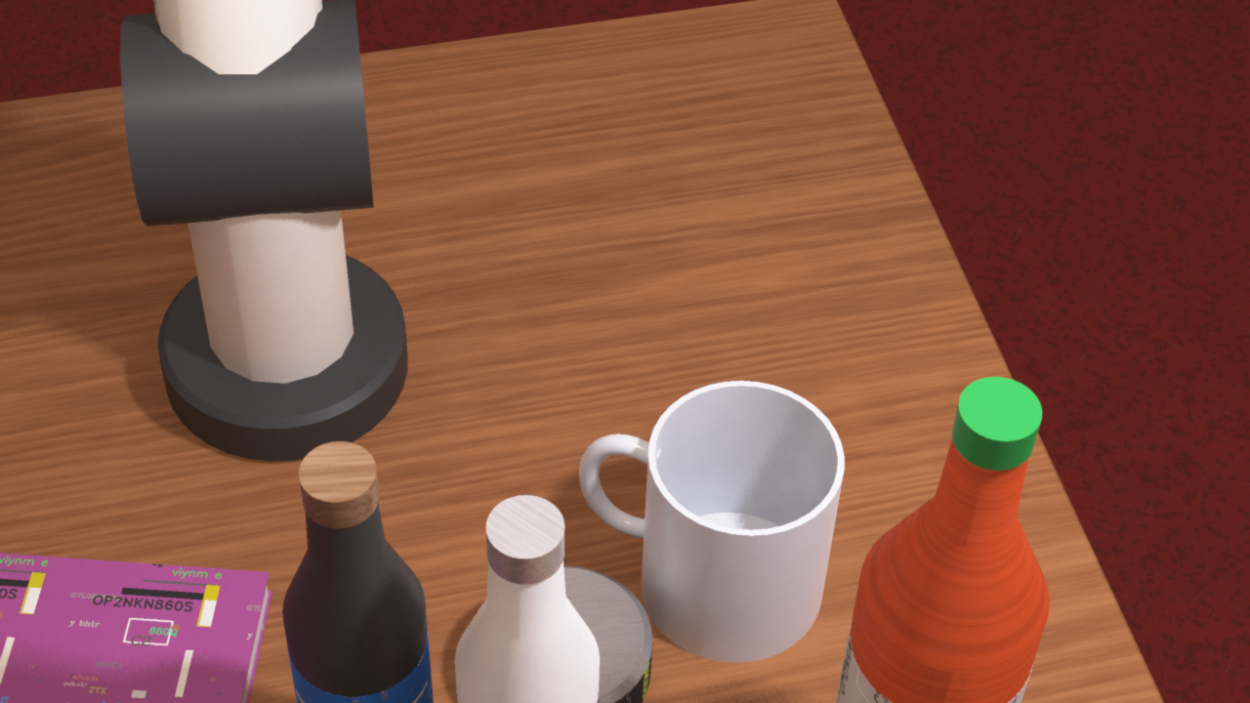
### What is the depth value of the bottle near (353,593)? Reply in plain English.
It's roughly 86.0 cm from the lens.

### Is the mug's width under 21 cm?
Yes

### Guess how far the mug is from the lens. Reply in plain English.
I'd estimate 108.4 cm.

